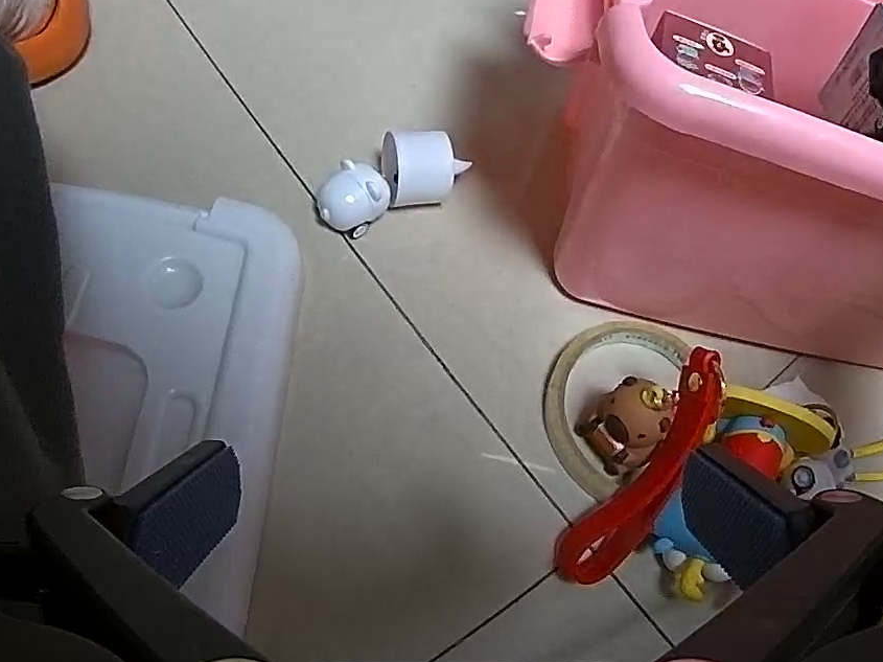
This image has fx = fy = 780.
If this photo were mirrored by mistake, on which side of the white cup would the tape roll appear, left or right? left
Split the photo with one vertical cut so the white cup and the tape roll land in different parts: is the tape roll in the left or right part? right
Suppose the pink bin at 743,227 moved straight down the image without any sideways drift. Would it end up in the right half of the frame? yes
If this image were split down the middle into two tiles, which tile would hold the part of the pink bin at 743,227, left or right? right
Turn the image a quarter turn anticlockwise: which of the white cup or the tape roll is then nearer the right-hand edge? the tape roll
